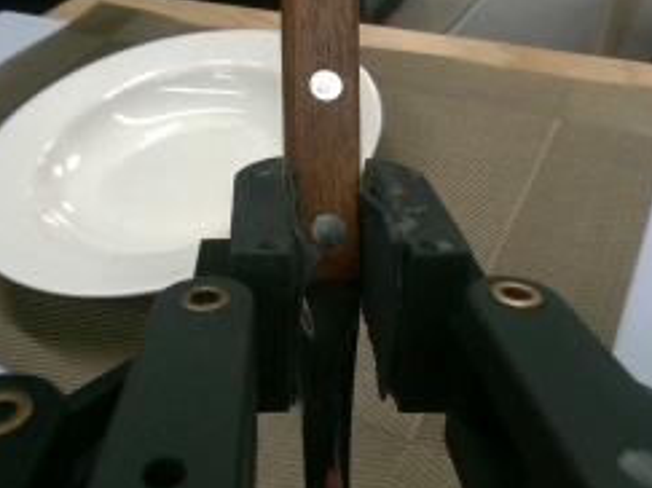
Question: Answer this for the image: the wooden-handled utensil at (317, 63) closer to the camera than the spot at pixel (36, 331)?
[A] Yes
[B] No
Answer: [A] Yes

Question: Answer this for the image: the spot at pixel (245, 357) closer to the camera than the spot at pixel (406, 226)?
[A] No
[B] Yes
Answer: [B] Yes

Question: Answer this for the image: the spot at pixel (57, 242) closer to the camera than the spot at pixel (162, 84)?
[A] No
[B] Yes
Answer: [B] Yes

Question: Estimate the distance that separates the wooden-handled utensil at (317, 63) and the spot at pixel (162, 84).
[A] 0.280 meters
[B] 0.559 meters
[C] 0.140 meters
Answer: [A] 0.280 meters

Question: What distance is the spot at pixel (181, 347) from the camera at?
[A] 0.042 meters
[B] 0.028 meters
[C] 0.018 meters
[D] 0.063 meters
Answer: [D] 0.063 meters

